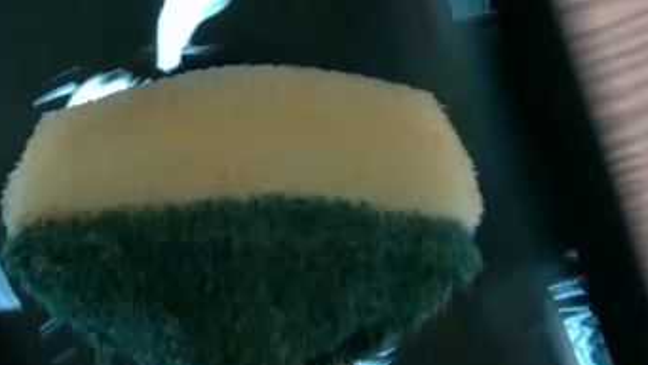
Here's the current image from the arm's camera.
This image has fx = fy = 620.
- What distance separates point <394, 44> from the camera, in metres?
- Around 0.195 metres.
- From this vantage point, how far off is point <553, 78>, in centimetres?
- Around 18.6 centimetres.
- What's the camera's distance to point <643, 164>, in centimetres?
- Around 22.4 centimetres.
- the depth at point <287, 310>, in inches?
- Around 2.7 inches.
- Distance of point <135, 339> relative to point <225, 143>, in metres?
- Around 0.025 metres.
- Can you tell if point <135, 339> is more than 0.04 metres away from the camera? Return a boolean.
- True
